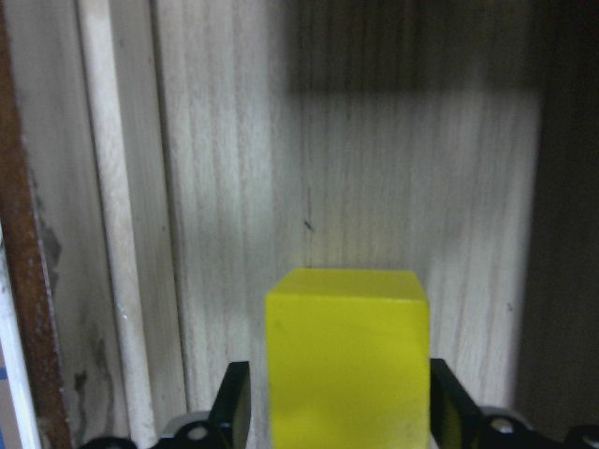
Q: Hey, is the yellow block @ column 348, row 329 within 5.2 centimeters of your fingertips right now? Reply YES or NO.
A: YES.
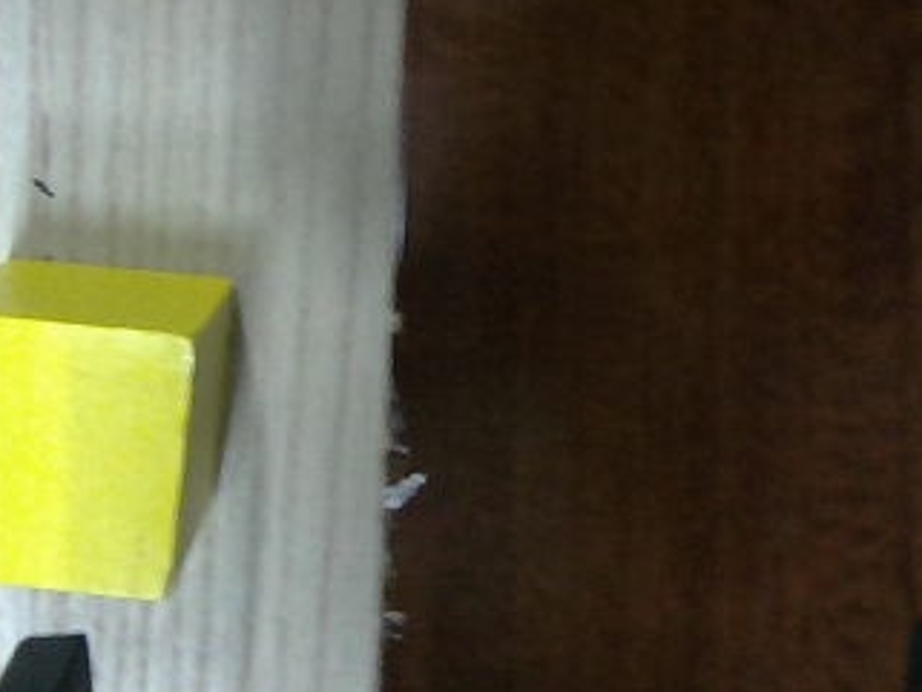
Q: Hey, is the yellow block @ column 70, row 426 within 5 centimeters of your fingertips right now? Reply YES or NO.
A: NO.
